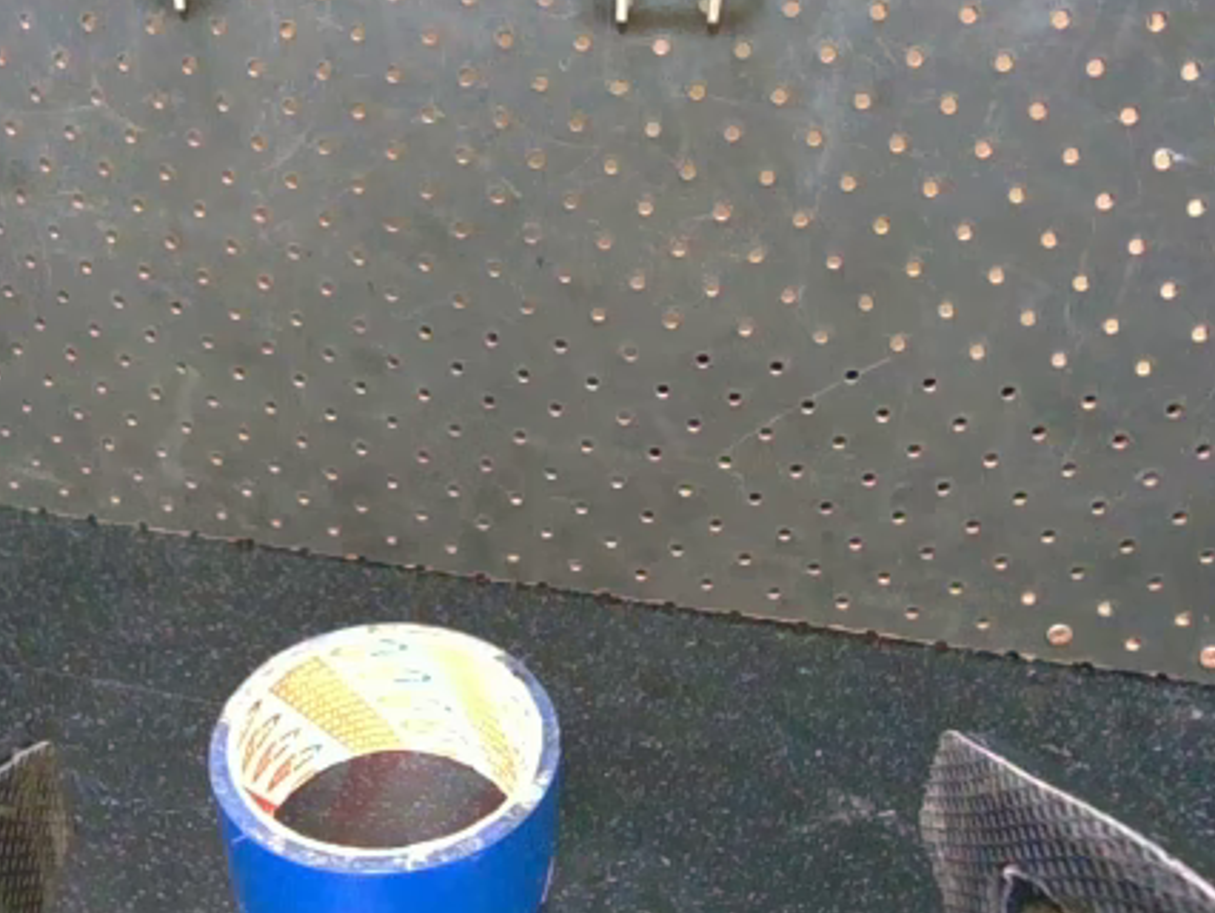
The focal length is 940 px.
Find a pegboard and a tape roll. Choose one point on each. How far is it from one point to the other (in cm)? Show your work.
Pegboard: pixel (848, 312), depth ≈ 31.4 cm
Tape roll: pixel (392, 723), depth ≈ 29.7 cm
Difference in the image plane ≈ 20.2 cm
Depth difference = 31.4 − 29.7 = 1.7 cm
Straight-line distance = √(difference in the image plane² + depth difference²) = √(20.2² + 1.7²) = 20.3 cm
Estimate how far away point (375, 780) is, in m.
0.30
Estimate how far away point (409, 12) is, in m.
0.31
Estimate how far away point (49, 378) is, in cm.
39.9
